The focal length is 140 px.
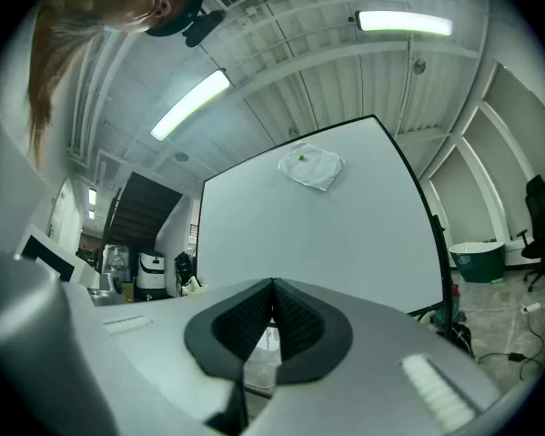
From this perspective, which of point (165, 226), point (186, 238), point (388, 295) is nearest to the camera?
point (388, 295)

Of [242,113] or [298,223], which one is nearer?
[298,223]

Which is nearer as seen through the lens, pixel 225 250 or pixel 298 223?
pixel 298 223

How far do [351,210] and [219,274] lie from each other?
2.030ft

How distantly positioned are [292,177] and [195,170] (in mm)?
2449

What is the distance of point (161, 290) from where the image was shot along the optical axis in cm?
218.0

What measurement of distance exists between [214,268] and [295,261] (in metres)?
0.412

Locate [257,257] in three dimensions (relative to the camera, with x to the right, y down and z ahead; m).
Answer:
(-0.062, 0.158, 0.544)

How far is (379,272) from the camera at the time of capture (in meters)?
0.328

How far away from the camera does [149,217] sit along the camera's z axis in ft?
8.283

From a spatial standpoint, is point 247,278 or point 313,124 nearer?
point 247,278

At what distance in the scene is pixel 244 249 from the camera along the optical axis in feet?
1.911

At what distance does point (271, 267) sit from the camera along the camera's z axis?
0.502 metres

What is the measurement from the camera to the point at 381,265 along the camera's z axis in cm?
33.2

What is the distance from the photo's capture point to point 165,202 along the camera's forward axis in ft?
8.623

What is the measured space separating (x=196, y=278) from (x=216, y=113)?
1.586 meters

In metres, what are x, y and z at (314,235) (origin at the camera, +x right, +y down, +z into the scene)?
(0.144, 0.060, 0.462)

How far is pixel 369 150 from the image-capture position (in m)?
0.436

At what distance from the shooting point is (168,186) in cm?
235.3

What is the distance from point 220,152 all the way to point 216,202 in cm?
165.8

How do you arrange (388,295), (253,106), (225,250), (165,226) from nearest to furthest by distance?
(388,295)
(225,250)
(253,106)
(165,226)

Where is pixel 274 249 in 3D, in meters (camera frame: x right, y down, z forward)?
(0.007, 0.121, 0.518)

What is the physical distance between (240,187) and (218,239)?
0.964 feet
